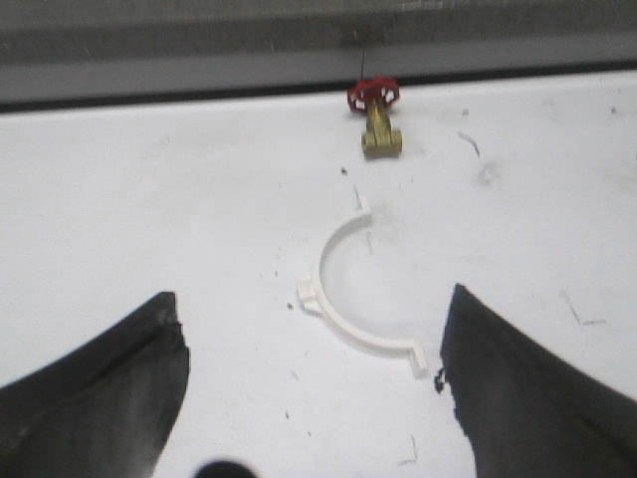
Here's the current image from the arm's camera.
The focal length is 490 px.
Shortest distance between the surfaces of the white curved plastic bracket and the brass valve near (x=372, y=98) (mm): 54 mm
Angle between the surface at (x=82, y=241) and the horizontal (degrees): 0 deg
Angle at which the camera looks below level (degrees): 55 deg
